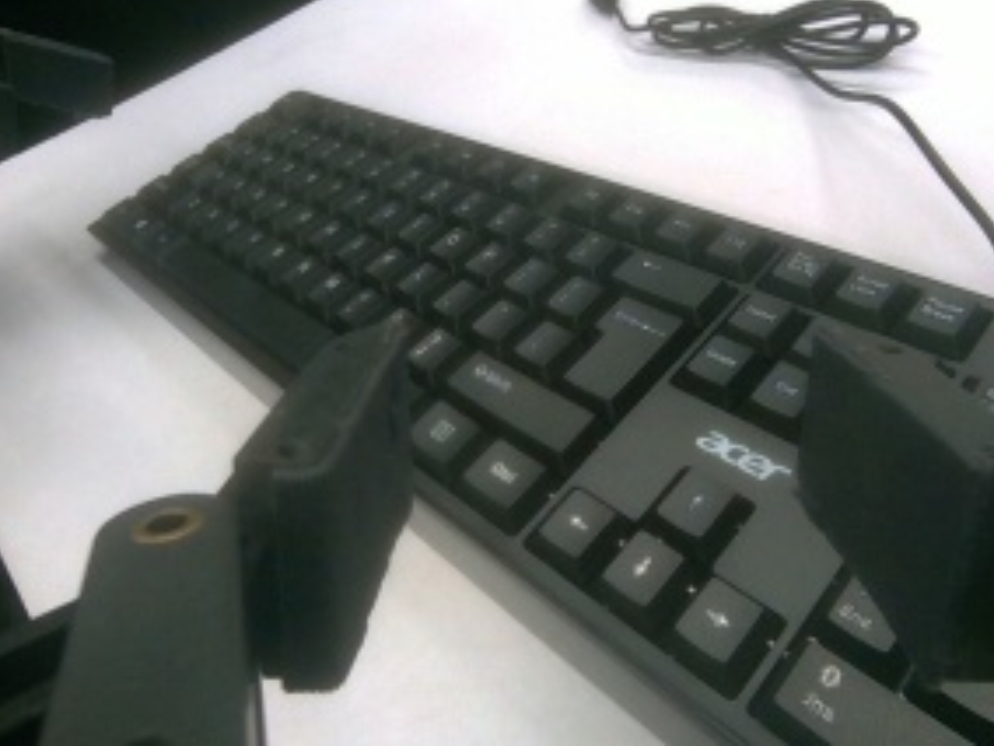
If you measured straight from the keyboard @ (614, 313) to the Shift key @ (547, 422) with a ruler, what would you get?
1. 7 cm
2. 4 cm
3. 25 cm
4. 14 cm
2.
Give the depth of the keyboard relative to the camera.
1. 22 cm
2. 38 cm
1.
